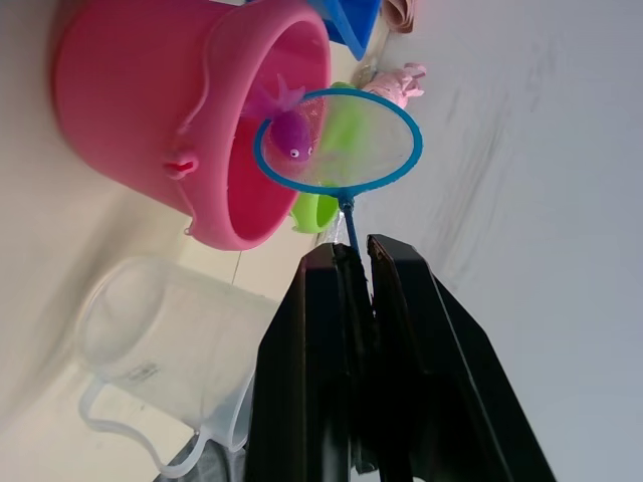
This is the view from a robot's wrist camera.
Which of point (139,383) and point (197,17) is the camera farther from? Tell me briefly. Farther: point (139,383)
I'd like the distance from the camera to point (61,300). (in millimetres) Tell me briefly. It's 241 millimeters away.
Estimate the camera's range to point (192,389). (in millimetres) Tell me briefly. 241 millimeters or so.
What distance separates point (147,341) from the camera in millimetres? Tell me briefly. 256 millimeters.
